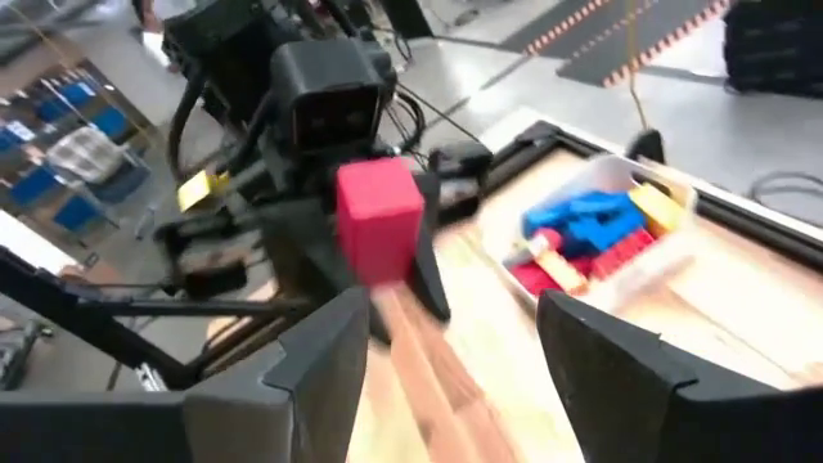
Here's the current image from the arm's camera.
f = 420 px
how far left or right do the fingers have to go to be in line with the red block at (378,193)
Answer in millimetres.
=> left: 27 millimetres
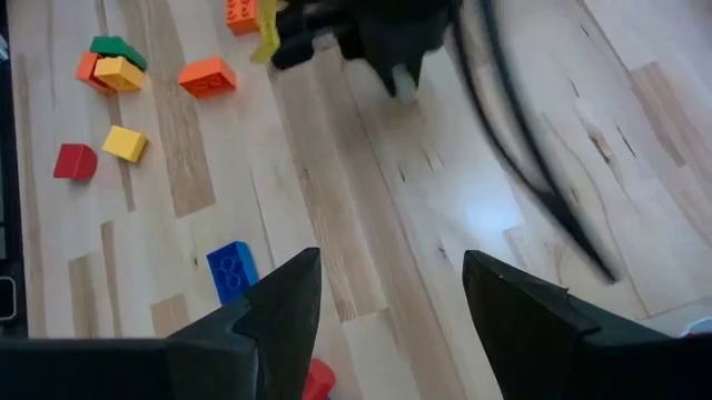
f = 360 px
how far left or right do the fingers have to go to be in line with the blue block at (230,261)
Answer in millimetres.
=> left: 128 millimetres
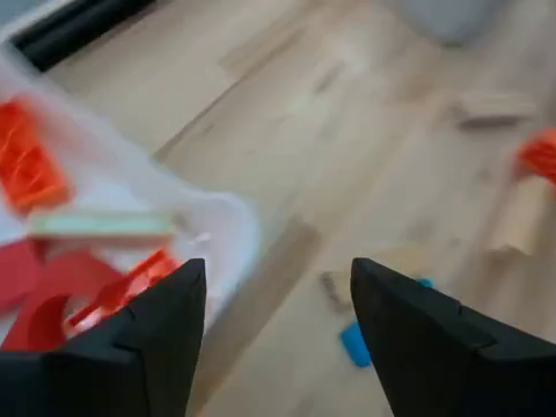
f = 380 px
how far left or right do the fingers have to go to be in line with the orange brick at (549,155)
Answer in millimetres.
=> right: 255 millimetres
